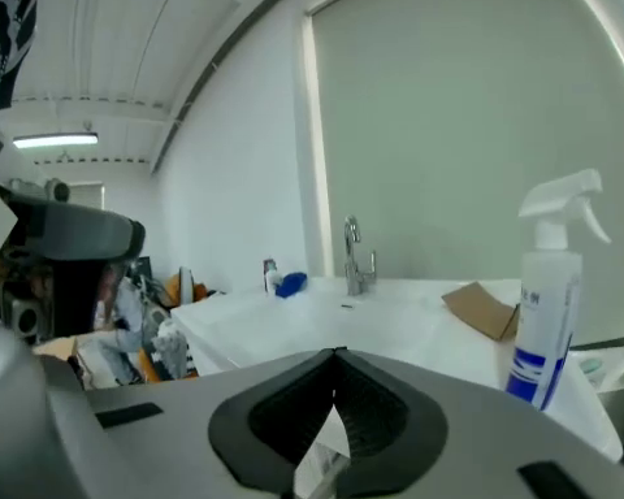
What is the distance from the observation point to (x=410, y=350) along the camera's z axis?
1.010 ft

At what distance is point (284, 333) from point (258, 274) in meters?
0.703

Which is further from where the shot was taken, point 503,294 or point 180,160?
point 180,160

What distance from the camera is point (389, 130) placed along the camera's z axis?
0.712m

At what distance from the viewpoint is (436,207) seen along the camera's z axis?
25.17 inches

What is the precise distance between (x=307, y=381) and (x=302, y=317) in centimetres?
50.5

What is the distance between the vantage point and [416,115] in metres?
0.628

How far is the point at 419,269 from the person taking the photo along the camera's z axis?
709mm

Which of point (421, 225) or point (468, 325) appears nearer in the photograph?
point (468, 325)

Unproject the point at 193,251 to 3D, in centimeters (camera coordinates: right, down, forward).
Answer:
(-120.8, 1.8, 185.1)

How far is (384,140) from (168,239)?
10.332 ft

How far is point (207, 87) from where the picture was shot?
1.524 meters

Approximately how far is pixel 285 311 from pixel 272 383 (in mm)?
580

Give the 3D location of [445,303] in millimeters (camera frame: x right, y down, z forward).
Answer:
(354, 147, 437)

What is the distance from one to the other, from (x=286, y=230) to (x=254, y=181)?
1.272 feet

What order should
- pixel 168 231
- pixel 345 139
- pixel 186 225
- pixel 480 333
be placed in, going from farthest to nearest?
pixel 168 231 > pixel 186 225 > pixel 345 139 > pixel 480 333

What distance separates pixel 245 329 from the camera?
479mm

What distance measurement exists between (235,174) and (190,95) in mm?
1630

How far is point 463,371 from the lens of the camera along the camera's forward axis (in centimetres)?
20.9

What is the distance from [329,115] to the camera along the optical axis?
88.8 cm

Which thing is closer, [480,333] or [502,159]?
[480,333]

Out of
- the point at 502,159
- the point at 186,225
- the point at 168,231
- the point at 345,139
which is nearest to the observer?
the point at 502,159

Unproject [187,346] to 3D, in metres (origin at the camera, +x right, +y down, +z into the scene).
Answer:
(-0.691, 0.521, 0.927)
